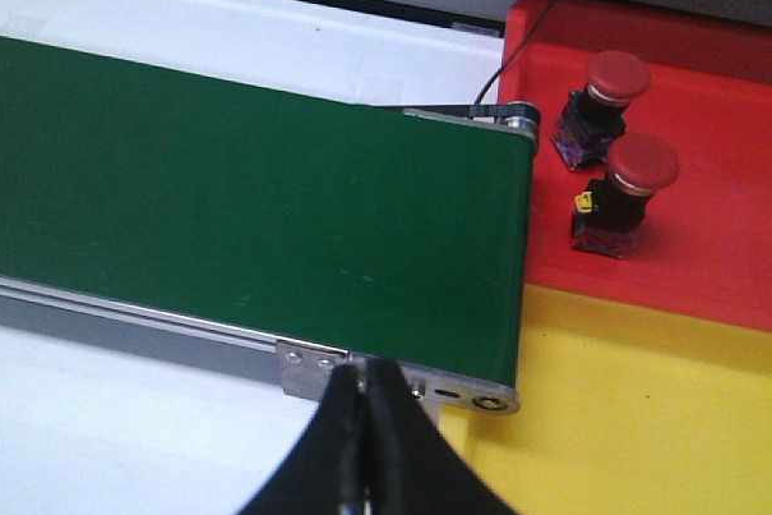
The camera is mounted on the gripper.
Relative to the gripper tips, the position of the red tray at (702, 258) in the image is higher.
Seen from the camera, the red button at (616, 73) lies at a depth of 0.377 m.
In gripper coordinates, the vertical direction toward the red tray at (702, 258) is down.
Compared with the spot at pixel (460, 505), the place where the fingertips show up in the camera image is higher.
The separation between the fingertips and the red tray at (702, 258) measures 0.355 m.
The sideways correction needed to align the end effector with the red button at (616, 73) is 0.148 m right.
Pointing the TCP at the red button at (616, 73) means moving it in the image up.
